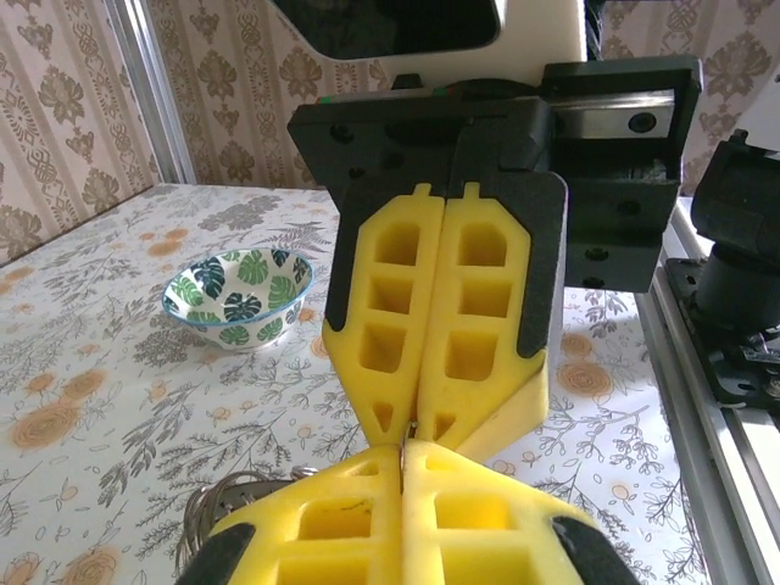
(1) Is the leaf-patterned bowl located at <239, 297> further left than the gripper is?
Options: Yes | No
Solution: Yes
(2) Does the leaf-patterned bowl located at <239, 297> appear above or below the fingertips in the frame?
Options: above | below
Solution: above
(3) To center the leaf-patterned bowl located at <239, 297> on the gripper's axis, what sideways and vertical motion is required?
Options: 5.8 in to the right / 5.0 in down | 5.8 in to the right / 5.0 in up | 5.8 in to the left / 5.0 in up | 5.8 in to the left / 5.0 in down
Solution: 5.8 in to the left / 5.0 in down
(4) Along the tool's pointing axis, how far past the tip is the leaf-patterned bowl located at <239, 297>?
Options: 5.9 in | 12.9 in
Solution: 12.9 in
